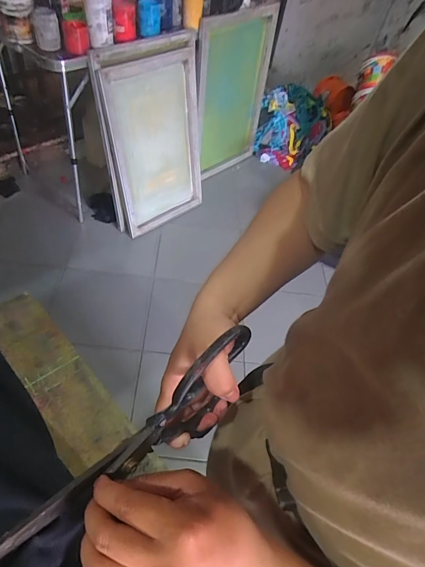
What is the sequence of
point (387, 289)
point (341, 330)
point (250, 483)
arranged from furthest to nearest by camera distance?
point (250, 483)
point (341, 330)
point (387, 289)

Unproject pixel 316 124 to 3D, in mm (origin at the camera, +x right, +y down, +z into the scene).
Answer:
(644, -983, 2564)

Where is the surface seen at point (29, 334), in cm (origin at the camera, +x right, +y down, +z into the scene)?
(-16.9, 4.8, 31.0)

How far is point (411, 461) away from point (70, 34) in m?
1.608

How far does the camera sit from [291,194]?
0.371 meters

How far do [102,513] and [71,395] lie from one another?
11.8 cm

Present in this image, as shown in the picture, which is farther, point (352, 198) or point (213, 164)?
point (213, 164)

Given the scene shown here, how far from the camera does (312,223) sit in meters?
0.347

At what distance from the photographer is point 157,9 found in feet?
5.147

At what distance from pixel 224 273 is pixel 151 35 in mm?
1581

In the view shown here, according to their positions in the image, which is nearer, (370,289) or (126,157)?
(370,289)

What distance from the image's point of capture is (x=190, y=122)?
1.927 meters

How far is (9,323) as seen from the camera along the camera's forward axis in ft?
1.030

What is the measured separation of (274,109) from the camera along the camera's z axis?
259.1 centimetres

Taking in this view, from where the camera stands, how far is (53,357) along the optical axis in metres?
0.297

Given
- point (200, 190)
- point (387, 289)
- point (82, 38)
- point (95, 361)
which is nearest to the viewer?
point (387, 289)

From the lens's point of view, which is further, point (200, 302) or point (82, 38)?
point (82, 38)

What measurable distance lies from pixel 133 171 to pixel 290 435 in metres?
1.642

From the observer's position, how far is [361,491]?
18.4 centimetres

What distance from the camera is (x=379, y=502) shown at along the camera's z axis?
17.4cm

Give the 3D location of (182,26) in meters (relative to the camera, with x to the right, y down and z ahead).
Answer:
(-0.145, -1.061, 1.698)

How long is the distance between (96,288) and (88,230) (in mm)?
363

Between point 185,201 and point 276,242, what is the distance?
1.733 meters
